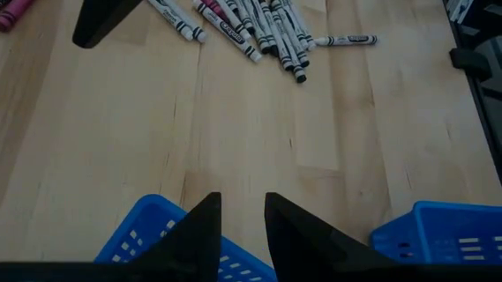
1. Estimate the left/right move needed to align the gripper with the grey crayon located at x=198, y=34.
I'd say 3.1 centimeters left.
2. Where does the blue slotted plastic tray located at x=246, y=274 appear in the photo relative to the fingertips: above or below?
The blue slotted plastic tray located at x=246, y=274 appears below the fingertips in the photo.
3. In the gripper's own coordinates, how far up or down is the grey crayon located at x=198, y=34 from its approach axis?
Move the gripper 7.2 centimeters up.
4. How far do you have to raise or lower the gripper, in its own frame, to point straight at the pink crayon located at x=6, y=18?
The gripper should go 8.1 centimeters up.
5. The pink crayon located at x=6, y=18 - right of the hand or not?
No
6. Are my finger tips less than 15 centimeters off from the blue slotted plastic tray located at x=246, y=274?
Yes
